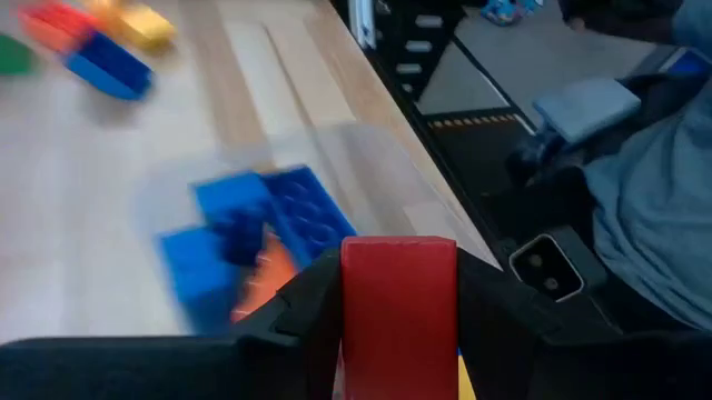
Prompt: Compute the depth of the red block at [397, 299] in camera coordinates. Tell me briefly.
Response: Around 0.090 m.

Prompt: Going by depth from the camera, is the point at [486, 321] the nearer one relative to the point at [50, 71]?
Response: Yes

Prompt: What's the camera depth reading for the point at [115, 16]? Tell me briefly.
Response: Roughly 0.300 m.

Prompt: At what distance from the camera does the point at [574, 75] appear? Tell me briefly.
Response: Roughly 2.193 m.

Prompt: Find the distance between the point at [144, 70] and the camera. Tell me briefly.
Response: I'd say 0.278 m.

